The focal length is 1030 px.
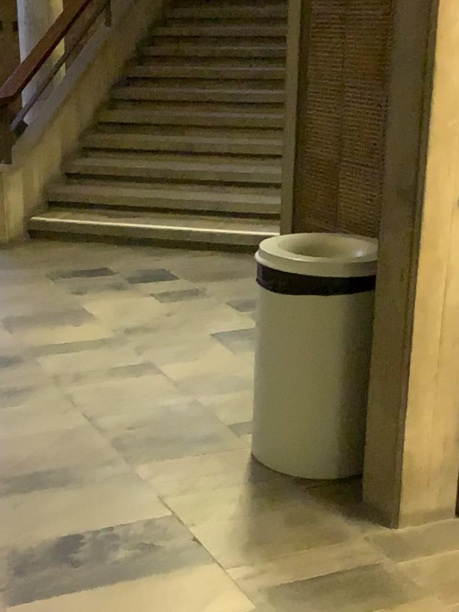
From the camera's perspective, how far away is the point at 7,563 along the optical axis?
2778 millimetres

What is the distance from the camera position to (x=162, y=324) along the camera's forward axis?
4915mm

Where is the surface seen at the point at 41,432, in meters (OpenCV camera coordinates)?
(-0.68, 0.45, 3.66)

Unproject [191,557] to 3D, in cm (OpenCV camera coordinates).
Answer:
(-10, 70, 285)

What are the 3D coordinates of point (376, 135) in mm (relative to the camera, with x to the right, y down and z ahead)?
(504, -585, 3600)

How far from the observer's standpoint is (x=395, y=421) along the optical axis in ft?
9.73

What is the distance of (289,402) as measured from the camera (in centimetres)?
329

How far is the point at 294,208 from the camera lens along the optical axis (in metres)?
3.90

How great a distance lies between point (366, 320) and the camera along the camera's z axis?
3162 mm

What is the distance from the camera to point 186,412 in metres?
3.90

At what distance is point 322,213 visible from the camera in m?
3.82

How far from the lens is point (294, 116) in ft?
12.5
